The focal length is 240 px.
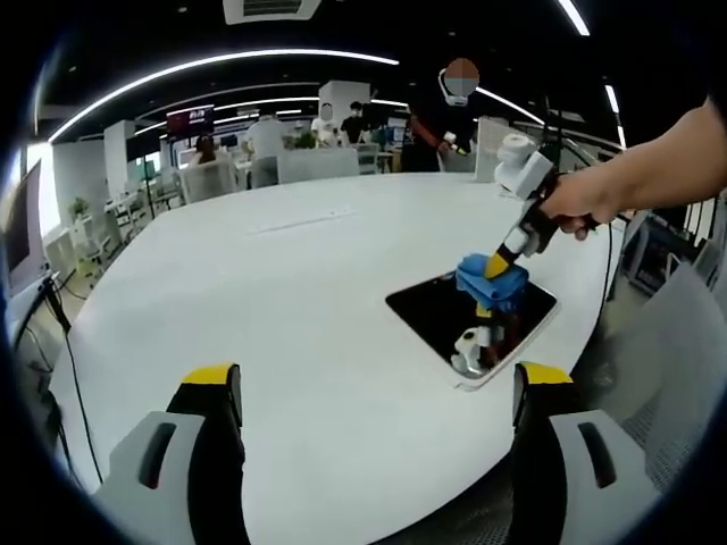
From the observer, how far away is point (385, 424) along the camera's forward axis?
17.3 cm

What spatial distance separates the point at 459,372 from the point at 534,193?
0.731 ft

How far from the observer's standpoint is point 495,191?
112.2 centimetres

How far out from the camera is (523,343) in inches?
9.40

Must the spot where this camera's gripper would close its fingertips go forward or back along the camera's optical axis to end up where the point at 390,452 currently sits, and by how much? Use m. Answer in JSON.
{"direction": "forward", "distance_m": 0.026}

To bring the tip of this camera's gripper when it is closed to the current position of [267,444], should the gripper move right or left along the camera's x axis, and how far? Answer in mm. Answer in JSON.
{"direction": "left", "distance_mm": 86}

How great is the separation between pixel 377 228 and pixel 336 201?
0.989 feet

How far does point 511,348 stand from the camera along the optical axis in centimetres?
23.4

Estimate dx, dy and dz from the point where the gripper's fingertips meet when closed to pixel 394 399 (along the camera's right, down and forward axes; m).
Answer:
(0.021, 0.066, 0.072)

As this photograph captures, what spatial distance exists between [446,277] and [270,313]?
10.44 inches

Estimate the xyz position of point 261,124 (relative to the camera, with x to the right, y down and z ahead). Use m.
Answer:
(-1.172, -1.525, 1.979)

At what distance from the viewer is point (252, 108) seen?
394.6 cm

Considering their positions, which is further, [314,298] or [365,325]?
[314,298]

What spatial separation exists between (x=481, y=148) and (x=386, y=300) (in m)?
1.238

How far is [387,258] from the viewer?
43.1 cm

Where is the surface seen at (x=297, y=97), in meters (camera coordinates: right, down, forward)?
(-1.751, -3.939, 4.234)

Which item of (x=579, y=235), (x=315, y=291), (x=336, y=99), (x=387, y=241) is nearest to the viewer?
(x=579, y=235)

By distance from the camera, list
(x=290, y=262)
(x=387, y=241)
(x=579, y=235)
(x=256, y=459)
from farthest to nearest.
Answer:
1. (x=387, y=241)
2. (x=290, y=262)
3. (x=579, y=235)
4. (x=256, y=459)

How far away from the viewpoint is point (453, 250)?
46.7 centimetres

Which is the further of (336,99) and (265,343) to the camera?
(336,99)

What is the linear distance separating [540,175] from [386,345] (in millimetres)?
266

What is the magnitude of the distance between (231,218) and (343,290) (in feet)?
1.900

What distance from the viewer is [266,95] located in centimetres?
392.9

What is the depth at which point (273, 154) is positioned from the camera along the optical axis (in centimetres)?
218.7

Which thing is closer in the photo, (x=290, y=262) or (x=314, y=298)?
(x=314, y=298)

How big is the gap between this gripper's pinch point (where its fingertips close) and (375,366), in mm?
115

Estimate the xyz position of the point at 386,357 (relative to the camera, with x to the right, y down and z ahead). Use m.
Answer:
(0.013, 0.090, 0.240)
